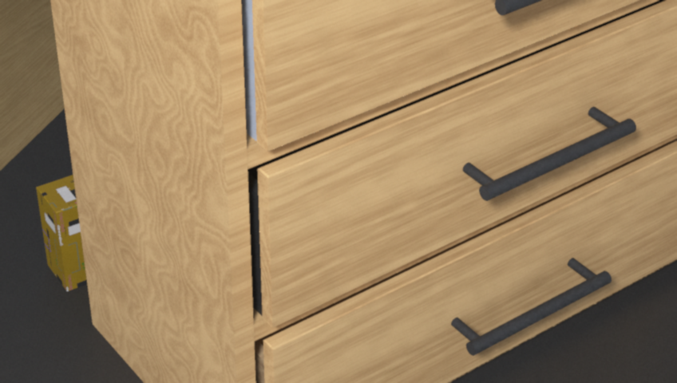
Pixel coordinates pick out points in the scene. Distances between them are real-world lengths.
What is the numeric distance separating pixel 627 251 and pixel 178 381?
0.389 meters

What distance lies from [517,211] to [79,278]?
391 millimetres

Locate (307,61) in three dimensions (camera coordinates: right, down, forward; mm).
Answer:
(-18, -78, 845)

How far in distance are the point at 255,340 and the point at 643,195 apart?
369 mm

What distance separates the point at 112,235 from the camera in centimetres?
107.4

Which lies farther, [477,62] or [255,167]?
[255,167]

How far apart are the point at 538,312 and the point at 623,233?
5.09 inches

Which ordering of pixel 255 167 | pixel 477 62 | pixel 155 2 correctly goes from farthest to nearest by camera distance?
pixel 255 167 → pixel 477 62 → pixel 155 2

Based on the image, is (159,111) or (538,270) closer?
(159,111)

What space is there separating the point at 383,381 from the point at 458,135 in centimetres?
20.8

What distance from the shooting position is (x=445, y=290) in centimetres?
105.0

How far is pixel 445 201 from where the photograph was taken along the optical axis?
99.5cm

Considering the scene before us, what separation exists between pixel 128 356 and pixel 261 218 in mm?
292

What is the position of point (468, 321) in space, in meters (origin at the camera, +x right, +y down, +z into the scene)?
(0.099, 0.100, 1.089)

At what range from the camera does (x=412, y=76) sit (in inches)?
35.76

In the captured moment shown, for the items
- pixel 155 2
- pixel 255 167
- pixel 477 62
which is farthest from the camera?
pixel 255 167

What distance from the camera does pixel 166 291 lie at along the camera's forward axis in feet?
3.355

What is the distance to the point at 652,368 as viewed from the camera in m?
1.154

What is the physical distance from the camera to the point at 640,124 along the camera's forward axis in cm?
109.6

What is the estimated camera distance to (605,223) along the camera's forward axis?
1138mm

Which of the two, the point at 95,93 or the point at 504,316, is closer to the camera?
the point at 95,93

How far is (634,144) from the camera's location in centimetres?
110.5

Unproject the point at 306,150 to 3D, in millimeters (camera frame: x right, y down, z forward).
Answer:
(-20, -26, 897)
